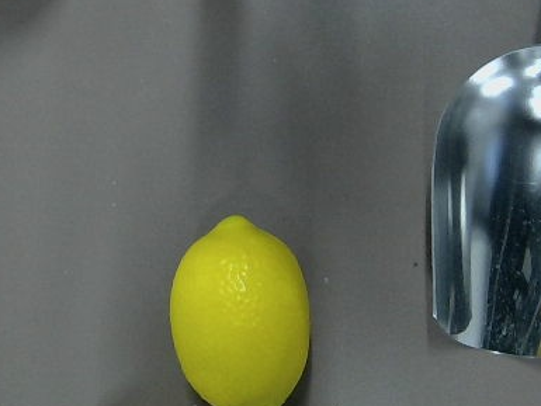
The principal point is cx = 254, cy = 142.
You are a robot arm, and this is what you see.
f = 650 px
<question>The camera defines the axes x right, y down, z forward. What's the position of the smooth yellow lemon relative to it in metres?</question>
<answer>(-0.006, 0.076, 0.275)</answer>
